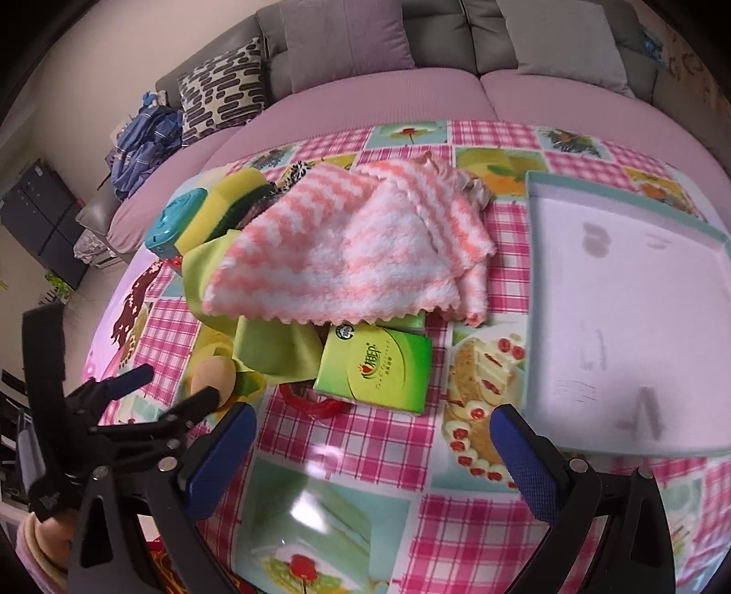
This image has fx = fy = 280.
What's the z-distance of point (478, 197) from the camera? approximately 8.7 in
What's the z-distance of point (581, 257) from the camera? approximately 7.0 in
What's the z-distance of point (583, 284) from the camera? approximately 6.6 in
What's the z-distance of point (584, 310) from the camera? approximately 6.3 in
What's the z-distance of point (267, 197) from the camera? approximately 8.8 in
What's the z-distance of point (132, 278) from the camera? approximately 14.3 in
